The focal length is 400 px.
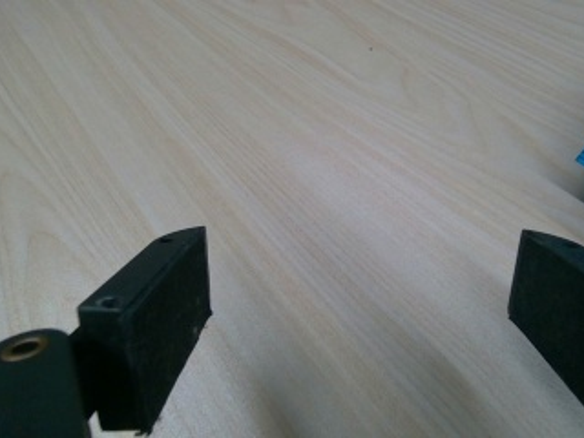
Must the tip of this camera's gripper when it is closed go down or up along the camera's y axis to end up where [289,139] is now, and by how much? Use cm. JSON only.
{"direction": "up", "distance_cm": 4.2}

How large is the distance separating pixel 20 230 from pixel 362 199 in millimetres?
135

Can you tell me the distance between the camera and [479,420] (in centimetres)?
10.5

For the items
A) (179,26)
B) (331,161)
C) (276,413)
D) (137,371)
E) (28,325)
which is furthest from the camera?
(179,26)

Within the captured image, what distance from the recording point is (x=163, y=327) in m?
0.07

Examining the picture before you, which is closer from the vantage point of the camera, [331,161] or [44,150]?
[331,161]

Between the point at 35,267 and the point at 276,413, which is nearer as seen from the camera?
the point at 276,413

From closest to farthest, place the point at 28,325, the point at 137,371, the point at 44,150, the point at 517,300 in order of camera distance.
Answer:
the point at 137,371, the point at 517,300, the point at 28,325, the point at 44,150

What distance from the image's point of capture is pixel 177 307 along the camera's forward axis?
8.1 centimetres

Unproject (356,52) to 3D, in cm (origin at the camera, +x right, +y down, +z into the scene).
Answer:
(3.6, -9.1, 21.5)

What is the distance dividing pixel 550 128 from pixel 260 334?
151 millimetres

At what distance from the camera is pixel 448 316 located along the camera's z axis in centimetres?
12.3

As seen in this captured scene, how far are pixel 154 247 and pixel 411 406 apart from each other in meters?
0.08

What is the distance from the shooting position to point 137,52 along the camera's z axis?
0.24 m

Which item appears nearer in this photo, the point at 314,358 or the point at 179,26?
the point at 314,358

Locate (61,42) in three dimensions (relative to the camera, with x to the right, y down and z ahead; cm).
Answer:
(-14.0, -10.7, 25.0)

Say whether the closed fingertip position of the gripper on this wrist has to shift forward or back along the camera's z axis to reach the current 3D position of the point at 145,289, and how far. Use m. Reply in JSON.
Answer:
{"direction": "back", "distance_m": 0.041}

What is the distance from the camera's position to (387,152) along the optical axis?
0.17m

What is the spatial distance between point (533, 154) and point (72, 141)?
0.21 metres

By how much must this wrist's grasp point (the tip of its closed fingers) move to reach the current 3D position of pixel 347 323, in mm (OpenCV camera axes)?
(1, 27, 14)

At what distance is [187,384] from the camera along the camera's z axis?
121 mm

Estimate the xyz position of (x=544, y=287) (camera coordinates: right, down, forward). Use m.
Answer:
(0.053, 0.014, 0.080)

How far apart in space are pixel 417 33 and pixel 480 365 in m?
0.18

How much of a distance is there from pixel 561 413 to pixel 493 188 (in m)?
0.08

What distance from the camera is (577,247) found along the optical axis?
7.8 centimetres

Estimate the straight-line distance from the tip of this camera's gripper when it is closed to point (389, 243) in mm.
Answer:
35

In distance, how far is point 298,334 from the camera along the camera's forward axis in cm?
12.6
